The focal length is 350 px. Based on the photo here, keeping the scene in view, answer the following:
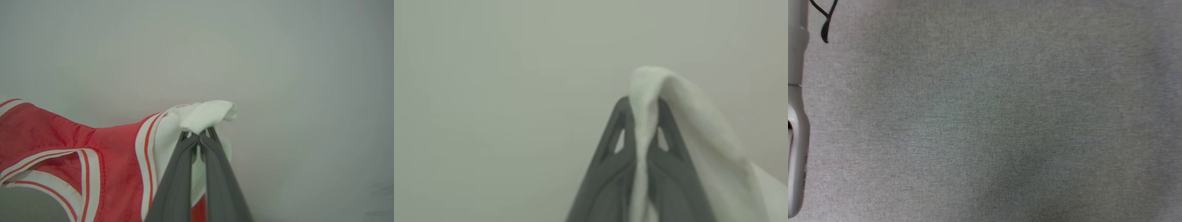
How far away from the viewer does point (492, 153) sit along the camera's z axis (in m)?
0.326

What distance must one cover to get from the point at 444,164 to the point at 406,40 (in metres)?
0.110

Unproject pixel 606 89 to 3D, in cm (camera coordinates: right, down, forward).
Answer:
(1.3, -1.8, 29.5)

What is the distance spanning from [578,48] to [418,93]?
140 millimetres

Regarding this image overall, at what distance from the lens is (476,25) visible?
0.967 ft

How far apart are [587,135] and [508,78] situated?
3.17 inches

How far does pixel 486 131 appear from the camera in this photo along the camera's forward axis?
0.321 metres

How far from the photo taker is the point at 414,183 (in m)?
0.345

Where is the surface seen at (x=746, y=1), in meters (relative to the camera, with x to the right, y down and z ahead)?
(0.123, -0.088, 0.258)

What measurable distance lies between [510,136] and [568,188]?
2.70 inches

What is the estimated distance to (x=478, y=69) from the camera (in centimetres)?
30.6

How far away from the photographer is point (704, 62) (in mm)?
277

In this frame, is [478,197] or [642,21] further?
[478,197]

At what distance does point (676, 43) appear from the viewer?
0.907 ft

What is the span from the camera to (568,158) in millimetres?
318

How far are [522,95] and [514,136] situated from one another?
37 mm

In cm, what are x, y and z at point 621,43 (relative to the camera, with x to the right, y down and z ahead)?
(2.5, -5.5, 28.3)

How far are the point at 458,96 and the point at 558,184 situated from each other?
0.372ft

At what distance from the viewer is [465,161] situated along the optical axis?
13.07 inches

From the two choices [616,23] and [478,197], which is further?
[478,197]
